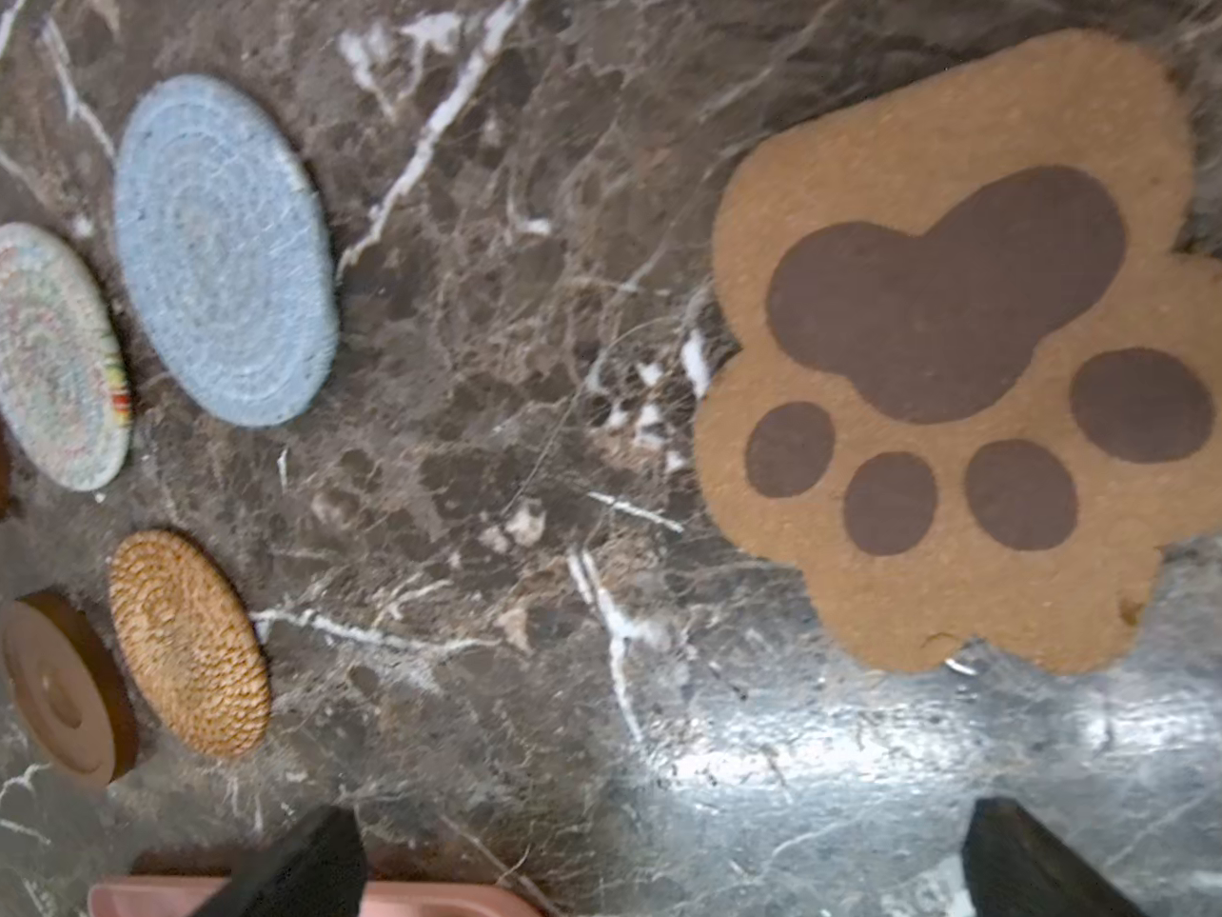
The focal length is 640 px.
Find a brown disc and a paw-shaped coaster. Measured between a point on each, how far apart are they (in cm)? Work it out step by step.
Brown disc: pixel (59, 670), depth ≈ 34.5 cm
Paw-shaped coaster: pixel (1011, 396), depth ≈ 13.3 cm
Gap in the image plane ≈ 41.6 cm
Depth gap = 34.5 − 13.3 = 21.2 cm
Distance = √(gap in the image plane² + depth gap²) = √(41.6² + 21.2²) = 46.7 cm
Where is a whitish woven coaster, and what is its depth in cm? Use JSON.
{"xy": [217, 209], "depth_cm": 21.2}
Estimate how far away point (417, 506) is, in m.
0.218
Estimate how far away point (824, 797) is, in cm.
18.2
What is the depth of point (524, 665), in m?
0.216
